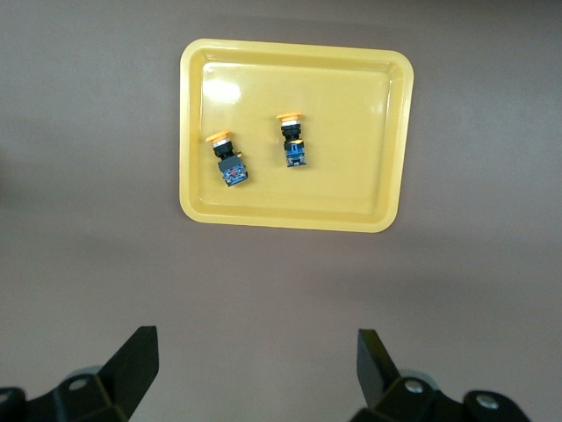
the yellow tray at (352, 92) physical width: 335 mm.
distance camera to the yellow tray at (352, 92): 511 mm.
